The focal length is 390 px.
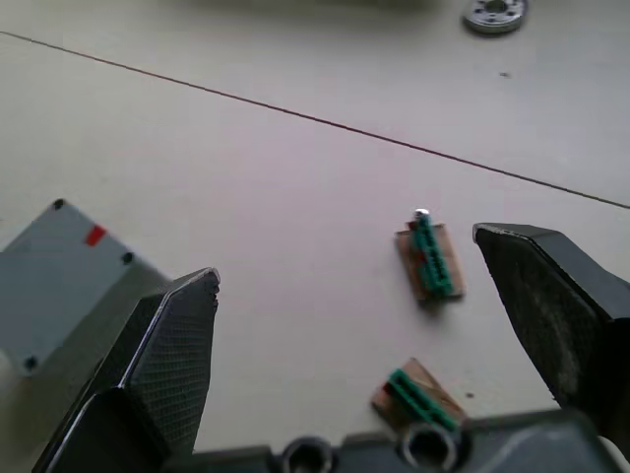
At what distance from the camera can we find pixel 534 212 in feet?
0.741

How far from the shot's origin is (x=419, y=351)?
0.192 meters

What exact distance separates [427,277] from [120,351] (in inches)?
6.63

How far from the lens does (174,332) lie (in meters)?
0.075

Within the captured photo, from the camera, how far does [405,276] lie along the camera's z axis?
0.211 meters

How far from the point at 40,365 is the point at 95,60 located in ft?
0.944

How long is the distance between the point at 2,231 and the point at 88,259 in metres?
0.118

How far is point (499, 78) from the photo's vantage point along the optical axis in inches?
11.12

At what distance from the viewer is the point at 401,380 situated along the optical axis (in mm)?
186

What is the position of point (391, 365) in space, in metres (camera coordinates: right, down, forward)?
(0.037, 0.064, 0.190)

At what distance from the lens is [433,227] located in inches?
8.82

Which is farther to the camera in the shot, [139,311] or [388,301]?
[388,301]

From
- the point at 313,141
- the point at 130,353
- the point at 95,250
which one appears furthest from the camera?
the point at 313,141

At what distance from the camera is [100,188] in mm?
260

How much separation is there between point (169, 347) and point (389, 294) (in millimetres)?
151

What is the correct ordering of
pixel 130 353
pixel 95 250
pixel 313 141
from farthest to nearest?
pixel 313 141 → pixel 95 250 → pixel 130 353

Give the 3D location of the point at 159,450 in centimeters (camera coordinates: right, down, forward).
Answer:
(-2.6, 3.6, 6.3)

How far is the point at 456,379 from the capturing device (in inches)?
7.26

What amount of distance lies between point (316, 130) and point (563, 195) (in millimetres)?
163

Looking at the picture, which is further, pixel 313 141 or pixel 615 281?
pixel 313 141

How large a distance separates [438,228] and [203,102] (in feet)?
0.650

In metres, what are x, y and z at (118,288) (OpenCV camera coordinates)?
(-0.090, 0.024, 0.176)

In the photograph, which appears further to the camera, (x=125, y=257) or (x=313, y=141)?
(x=313, y=141)
